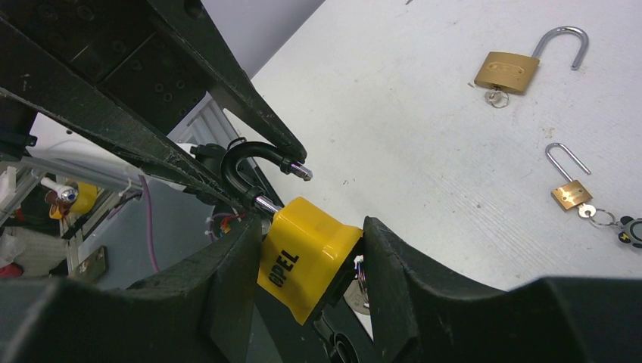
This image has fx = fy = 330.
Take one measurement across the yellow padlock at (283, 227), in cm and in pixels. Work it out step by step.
True span ~ 8.2 cm
Opposite edges: (223, 156), (342, 295)
Span in pixels = sqrt((342 - 223)**2 + (295 - 156)**2) = 183 px
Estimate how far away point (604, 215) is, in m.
0.361
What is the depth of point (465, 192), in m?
0.441
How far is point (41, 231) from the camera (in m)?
2.070
